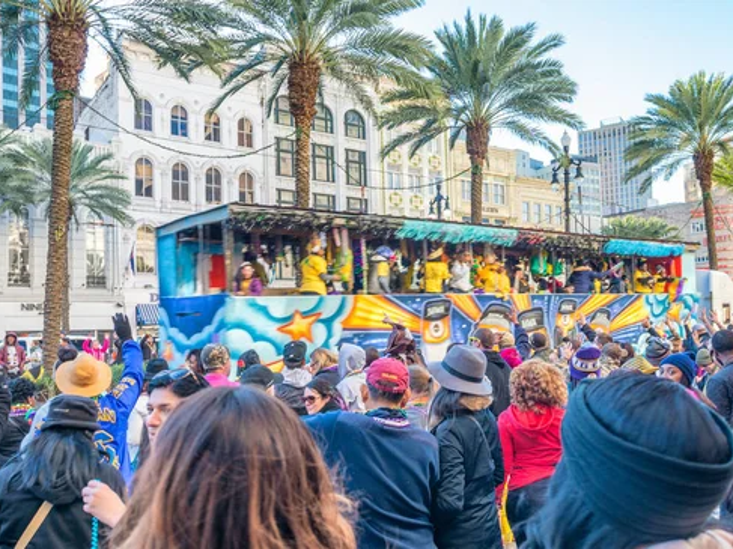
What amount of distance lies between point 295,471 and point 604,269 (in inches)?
826

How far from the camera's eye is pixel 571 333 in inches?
719

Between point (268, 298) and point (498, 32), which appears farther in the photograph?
point (498, 32)

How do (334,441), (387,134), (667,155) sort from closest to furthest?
(334,441) < (667,155) < (387,134)

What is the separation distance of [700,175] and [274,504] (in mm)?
29567

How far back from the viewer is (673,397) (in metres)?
1.71

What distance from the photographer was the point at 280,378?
25.3 ft

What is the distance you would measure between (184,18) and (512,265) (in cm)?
1058

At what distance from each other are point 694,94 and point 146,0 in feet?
67.8

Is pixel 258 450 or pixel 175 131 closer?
pixel 258 450

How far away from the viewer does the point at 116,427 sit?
5217 mm

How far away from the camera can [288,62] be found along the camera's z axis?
19433mm

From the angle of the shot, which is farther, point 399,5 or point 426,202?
point 426,202

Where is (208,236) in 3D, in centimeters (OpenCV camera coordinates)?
(-333, -79, 1495)

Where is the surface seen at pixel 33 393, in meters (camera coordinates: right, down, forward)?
(-2.82, 1.01, 6.01)

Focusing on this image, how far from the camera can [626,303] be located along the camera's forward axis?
20165 millimetres

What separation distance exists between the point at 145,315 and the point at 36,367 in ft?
81.5

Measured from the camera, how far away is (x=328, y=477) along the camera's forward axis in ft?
5.62

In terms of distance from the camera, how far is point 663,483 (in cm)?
157

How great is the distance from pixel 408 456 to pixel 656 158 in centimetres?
2762

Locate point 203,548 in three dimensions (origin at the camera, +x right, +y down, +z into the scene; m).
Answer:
(-0.35, 0.58, 1.51)

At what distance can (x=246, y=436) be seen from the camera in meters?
1.56

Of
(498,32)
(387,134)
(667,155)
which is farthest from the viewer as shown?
(387,134)
